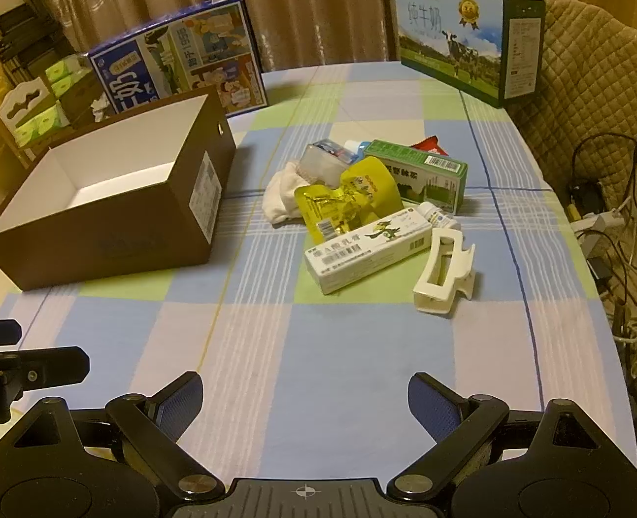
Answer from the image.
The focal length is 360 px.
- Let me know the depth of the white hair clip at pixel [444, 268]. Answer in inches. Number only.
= 13.1
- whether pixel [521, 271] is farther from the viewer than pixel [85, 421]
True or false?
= True.
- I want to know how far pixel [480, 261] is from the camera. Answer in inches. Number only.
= 13.9
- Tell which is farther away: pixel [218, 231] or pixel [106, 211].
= pixel [218, 231]
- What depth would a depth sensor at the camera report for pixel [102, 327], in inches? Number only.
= 14.5
